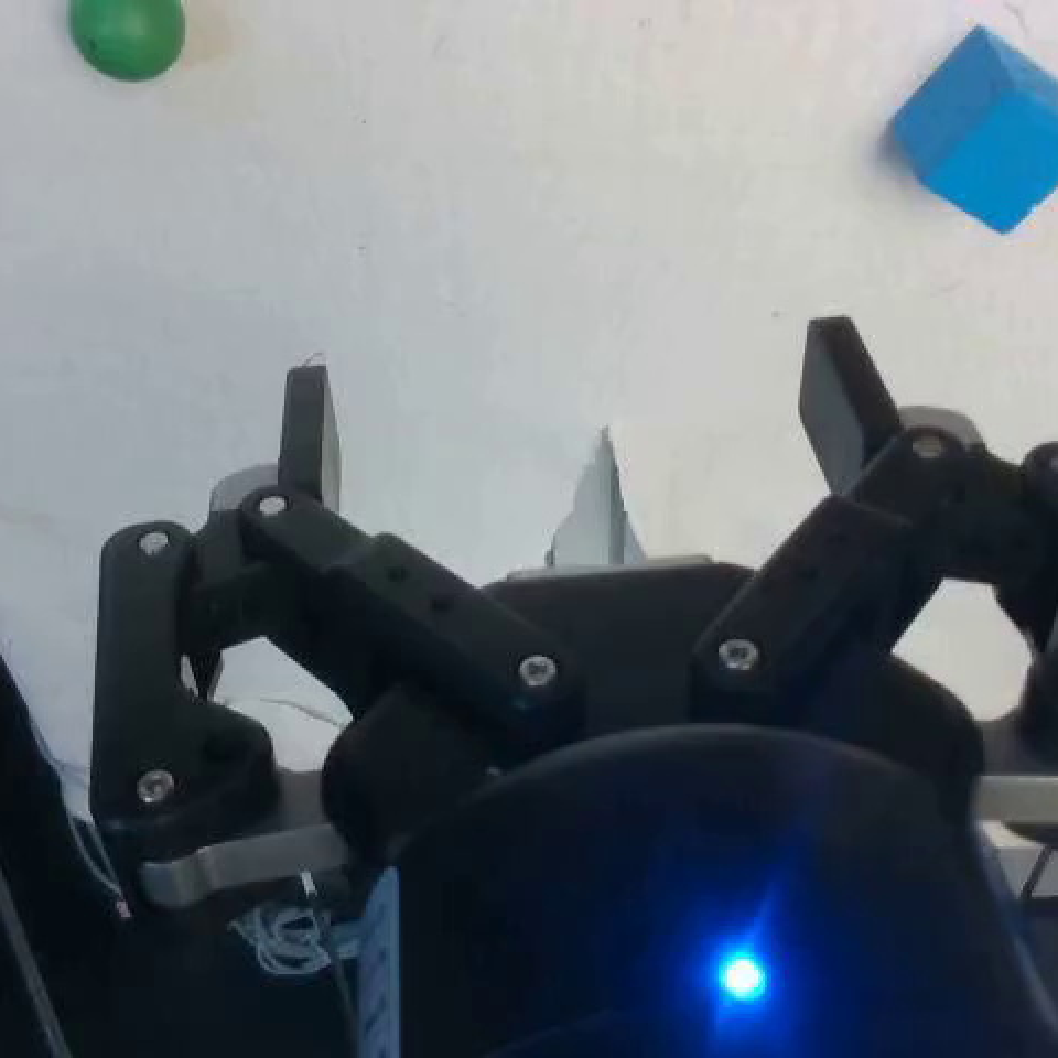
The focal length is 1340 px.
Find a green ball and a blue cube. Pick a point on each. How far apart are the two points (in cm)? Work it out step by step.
Green ball: at (128, 38), depth ≈ 50.8 cm
Blue cube: at (990, 131), depth ≈ 51.5 cm
Difference across the image ≈ 32.8 cm
Depth difference = 51.5 - 50.8 = 0.7 cm
Straight-line distance = √(difference across the image² + depth difference²) = √(32.8² + 0.7²) = 32.8 cm
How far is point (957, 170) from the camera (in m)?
0.53
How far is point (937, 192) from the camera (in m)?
0.53
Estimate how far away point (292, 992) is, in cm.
109.5
